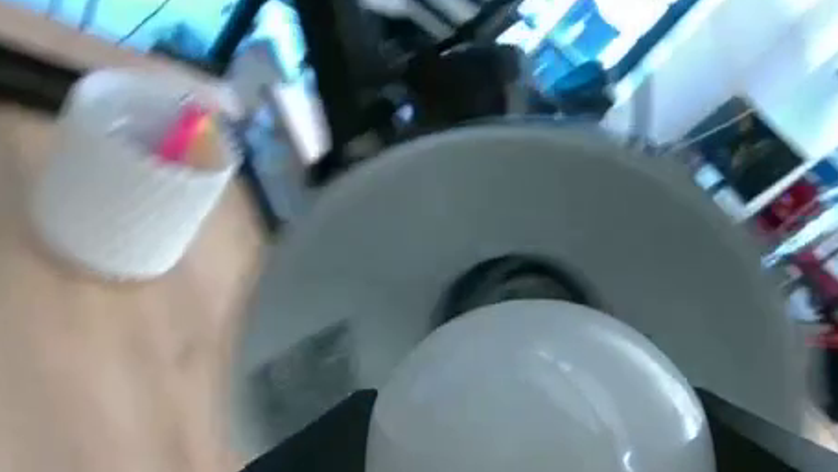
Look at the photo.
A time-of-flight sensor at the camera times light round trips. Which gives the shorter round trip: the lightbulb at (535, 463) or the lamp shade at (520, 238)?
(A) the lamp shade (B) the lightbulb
B
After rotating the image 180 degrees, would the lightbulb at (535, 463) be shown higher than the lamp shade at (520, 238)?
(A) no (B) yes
B
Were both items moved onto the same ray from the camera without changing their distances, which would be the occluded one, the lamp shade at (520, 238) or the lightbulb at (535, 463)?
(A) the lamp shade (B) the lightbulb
A
